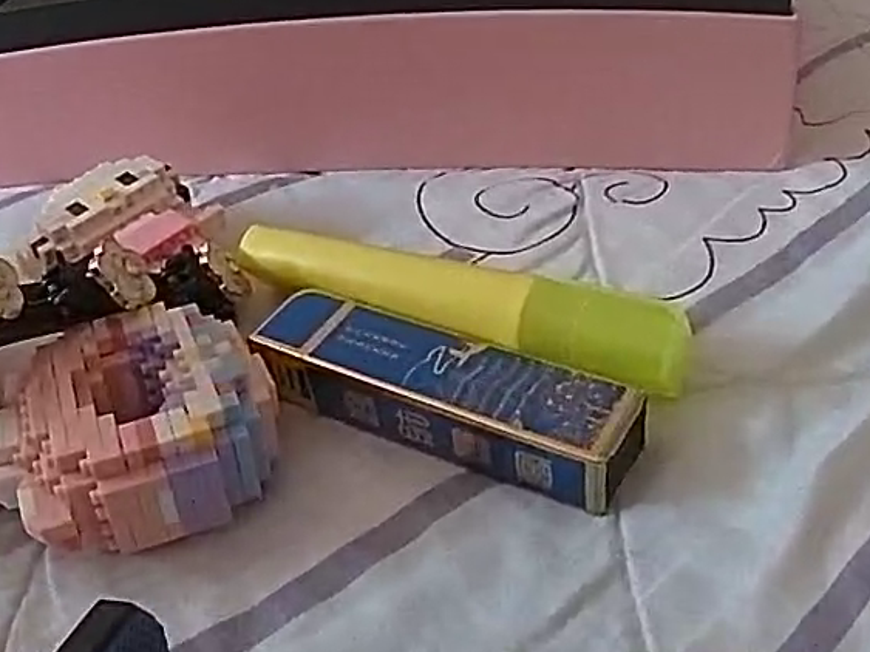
* **grip width for the small blue box:** 2.2 centimetres
* **Distance (the small blue box at pixel (557, 433), the yellow marker at pixel (591, 328)):** 2.4 centimetres
